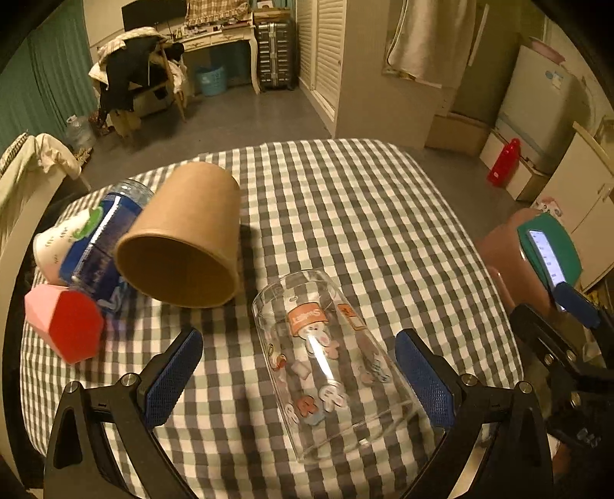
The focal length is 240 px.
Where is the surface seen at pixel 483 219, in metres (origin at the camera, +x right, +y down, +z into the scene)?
(0.980, -0.230, 0.948)

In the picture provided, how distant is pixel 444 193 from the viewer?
1.02m

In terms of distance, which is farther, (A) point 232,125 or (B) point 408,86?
(A) point 232,125

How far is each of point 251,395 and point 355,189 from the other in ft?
0.73

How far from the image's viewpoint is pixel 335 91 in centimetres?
112.2

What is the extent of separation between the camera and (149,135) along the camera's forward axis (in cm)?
142.2

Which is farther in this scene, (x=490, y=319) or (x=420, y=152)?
(x=420, y=152)

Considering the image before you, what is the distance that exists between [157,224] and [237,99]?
84.99 inches

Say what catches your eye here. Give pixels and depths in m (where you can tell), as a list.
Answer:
- checked tablecloth (345, 200): 0.236 m
- clear glass cup (330, 365)

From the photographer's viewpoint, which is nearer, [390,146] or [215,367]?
[215,367]

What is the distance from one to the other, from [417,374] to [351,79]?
1.21m

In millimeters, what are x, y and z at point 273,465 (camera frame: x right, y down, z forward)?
(-16, 133, 112)

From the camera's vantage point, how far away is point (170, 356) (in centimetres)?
7.7

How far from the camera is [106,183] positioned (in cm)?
111.3

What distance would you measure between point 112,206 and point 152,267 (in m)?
0.07

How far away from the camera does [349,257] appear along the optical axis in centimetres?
20.0

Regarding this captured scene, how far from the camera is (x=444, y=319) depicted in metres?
0.17

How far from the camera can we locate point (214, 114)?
4.974 feet
